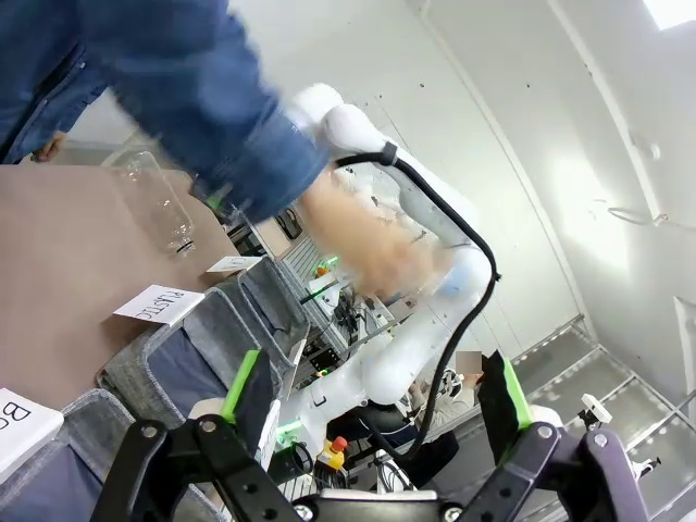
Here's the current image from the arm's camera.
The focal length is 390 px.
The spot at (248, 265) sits 3 feet from the camera.
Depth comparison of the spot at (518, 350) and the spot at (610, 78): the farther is the spot at (518, 350).
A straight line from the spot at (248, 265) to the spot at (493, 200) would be 10 feet long.
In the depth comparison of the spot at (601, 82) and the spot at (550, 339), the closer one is the spot at (601, 82).
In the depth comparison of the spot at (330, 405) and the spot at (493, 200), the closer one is the spot at (330, 405).
